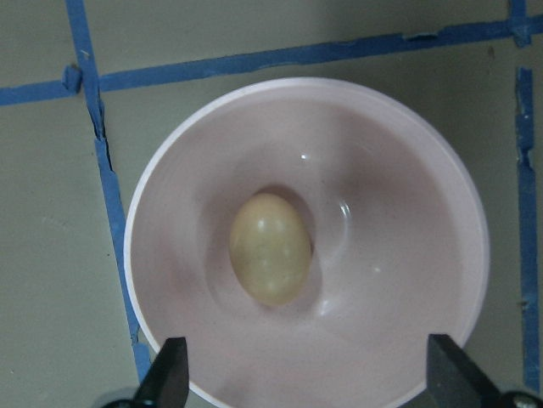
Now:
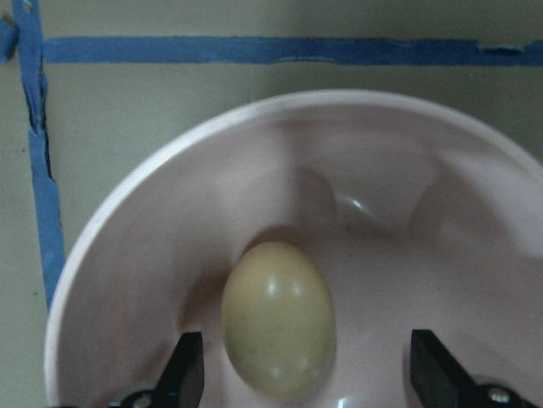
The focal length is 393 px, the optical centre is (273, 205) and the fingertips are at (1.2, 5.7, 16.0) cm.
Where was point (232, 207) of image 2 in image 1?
[235, 174]
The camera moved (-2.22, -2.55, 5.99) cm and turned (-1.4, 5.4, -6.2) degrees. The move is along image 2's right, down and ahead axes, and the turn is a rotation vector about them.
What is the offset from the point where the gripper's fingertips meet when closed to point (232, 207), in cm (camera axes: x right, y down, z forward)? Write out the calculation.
Same point in image 1: (235, 174)
Lens distortion: small
Corrected for the turn = (235, 174) rotated by (1.4, -5.4, 6.2) degrees = (201, 158)
Disparity in y = 158 - 207 = -49 px
Pixels from centre = 158 - 205 = -47 px
Depth = (focal length × move down - pixels from centre × move ahead) / disparity = (393 × (-2.55) - (-47) × 5.99) / (-49) = (-1002.15 - (-281.53)) / (-49) = -720.62 / (-49) = 14.7 cm
Right of the camera = (x - centre x) × depth / focal length = (232 - 273) × 14.7 / 393 = -1.5 cm
Down from the camera = (y - centre y) × depth / focal length = (207 - 205) × 14.7 / 393 = 0.1 cm
From the fingertips = (right, down, depth) - fingertips = (-1.5, 0.1, 14.7) - (1.2, 5.7, 16.0) = (-2.7, -5.6, -1.3) cm
Between the fingers? no
